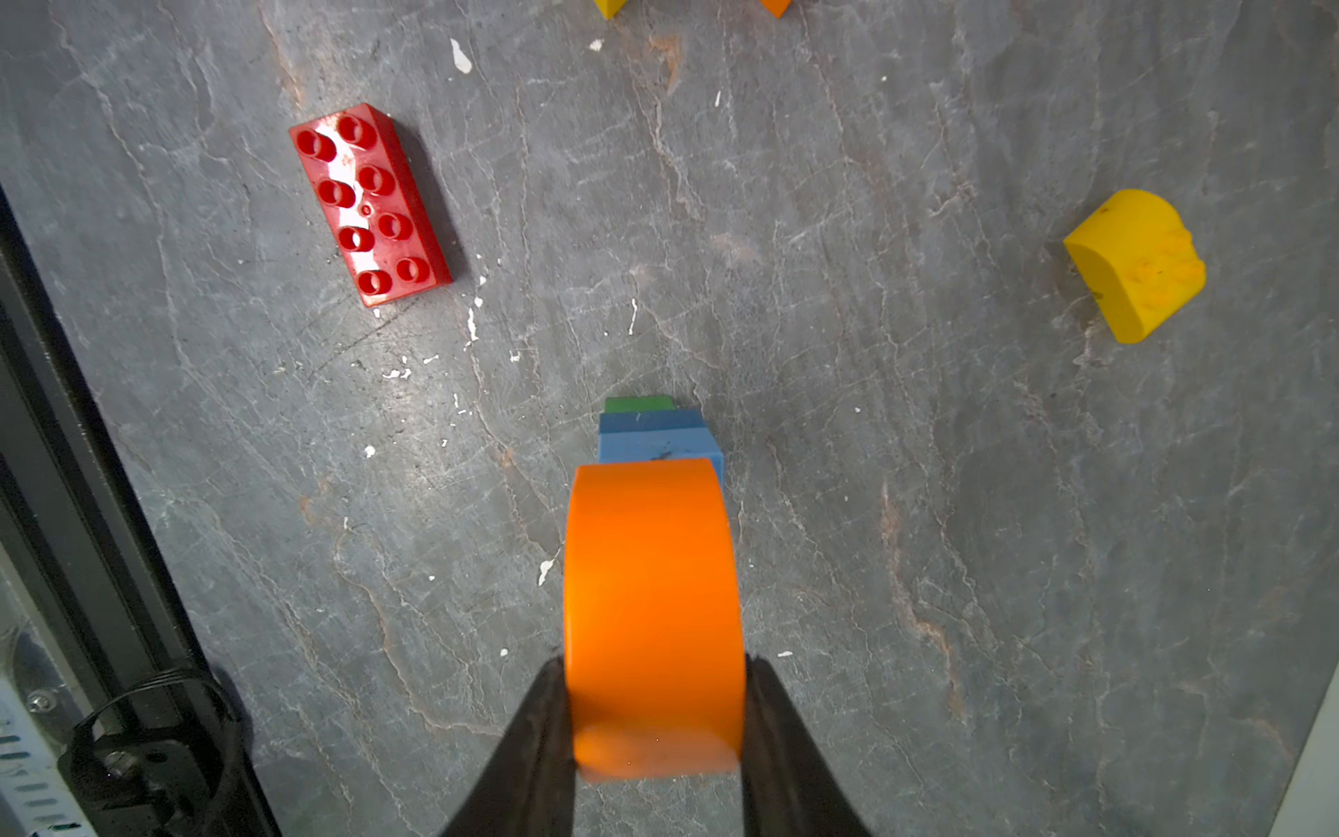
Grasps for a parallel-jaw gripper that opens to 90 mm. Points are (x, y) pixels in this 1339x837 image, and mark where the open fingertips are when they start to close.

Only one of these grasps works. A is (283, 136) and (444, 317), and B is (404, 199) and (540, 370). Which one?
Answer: A

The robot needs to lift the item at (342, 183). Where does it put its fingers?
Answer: [[324, 232], [446, 193]]

